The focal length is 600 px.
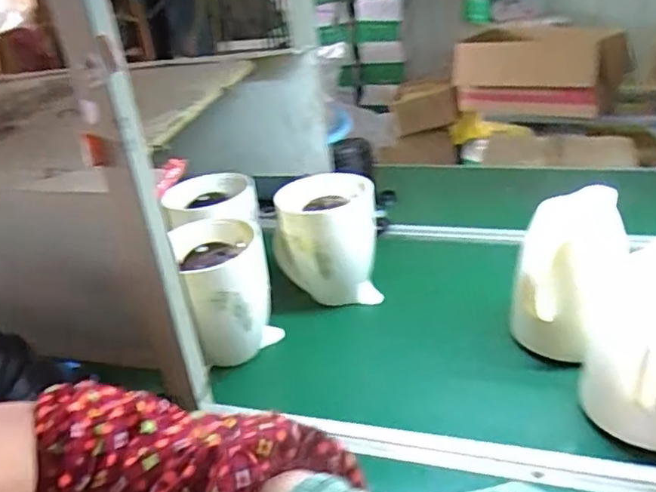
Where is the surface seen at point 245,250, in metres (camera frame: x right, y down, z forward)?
(-0.114, 0.006, 0.828)

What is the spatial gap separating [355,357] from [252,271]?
0.950ft

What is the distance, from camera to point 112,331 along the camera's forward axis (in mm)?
791

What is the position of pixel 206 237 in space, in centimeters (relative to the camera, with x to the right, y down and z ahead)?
(-18.3, -1.3, 90.3)

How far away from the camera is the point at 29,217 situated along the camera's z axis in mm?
750

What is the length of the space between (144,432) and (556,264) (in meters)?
0.55

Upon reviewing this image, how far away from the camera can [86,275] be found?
759mm

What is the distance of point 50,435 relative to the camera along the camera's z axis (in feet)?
1.04

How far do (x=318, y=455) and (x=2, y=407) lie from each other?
17.4cm

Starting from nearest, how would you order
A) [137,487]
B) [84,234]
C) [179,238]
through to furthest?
1. [137,487]
2. [84,234]
3. [179,238]

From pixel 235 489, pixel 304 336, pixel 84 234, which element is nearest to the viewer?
pixel 235 489

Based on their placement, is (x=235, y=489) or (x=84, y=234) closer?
(x=235, y=489)

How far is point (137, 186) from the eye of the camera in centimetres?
63.0

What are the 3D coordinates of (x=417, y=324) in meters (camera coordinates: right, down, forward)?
(0.154, 0.135, 1.033)

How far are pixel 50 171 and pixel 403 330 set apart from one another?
0.60 metres

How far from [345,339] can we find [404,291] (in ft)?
0.45

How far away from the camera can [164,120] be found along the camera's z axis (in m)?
0.83

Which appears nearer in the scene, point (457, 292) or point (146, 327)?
point (146, 327)

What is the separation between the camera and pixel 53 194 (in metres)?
0.71

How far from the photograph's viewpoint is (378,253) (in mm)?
1152

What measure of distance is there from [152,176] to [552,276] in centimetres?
48.9

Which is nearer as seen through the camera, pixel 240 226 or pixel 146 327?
pixel 146 327

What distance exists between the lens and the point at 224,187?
3.583 ft
